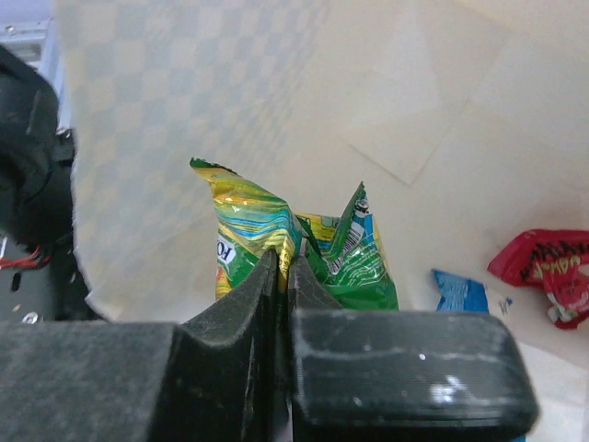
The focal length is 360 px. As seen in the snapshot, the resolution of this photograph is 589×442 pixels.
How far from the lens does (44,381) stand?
0.101ft

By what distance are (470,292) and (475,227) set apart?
7.6 cm

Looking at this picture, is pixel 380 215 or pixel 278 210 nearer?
pixel 278 210

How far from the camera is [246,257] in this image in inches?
5.92

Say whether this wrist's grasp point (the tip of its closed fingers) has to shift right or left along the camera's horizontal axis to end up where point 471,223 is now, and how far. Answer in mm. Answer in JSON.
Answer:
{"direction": "right", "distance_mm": 158}

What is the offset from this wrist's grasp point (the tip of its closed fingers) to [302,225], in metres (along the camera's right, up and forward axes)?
(0.003, 0.014, 0.012)

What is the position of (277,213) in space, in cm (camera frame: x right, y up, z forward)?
(-0.9, 0.2, 14.1)

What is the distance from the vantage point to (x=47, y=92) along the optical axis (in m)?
0.228

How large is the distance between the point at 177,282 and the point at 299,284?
214 mm

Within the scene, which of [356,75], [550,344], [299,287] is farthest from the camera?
[356,75]

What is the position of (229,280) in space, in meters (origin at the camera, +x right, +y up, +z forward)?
(-0.031, -0.027, 0.157)

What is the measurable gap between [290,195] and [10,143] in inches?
8.08

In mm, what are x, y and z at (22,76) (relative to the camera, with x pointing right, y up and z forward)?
(-165, 83, 211)

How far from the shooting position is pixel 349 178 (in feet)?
1.139

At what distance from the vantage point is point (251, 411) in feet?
0.201

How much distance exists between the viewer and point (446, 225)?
0.327 meters

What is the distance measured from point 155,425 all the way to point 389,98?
417 millimetres

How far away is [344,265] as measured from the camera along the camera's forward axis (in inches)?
6.44

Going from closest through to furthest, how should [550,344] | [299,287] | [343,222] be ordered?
[299,287]
[343,222]
[550,344]

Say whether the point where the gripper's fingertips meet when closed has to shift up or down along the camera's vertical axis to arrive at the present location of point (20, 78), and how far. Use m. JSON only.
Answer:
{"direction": "up", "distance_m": 0.099}

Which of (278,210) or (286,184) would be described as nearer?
(278,210)

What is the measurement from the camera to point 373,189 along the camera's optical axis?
13.48 inches

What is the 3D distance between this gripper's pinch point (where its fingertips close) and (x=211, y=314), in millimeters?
68

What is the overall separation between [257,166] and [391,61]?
0.702ft

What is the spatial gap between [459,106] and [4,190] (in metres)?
0.405

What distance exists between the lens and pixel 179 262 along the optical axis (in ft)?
0.984

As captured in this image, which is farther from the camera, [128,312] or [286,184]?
[286,184]
